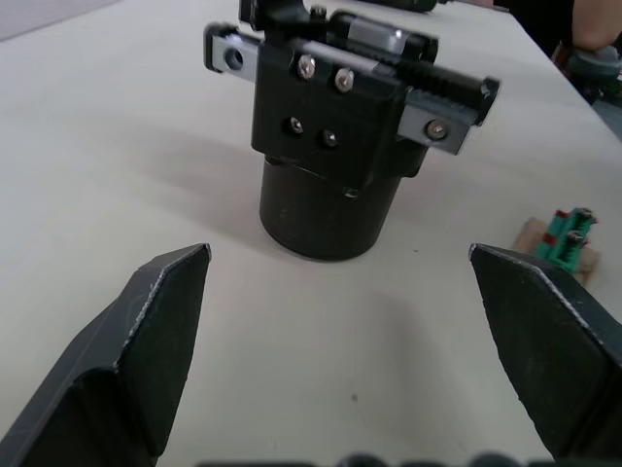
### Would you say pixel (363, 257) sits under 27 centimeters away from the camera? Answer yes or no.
yes

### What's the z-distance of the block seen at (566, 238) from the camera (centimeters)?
14.0 centimeters

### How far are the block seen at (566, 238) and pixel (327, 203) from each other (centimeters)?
9.2 centimeters

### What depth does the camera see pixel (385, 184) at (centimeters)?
11.7 centimeters

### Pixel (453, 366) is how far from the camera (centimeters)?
10.8 centimeters

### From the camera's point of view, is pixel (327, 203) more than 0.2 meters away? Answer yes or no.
no

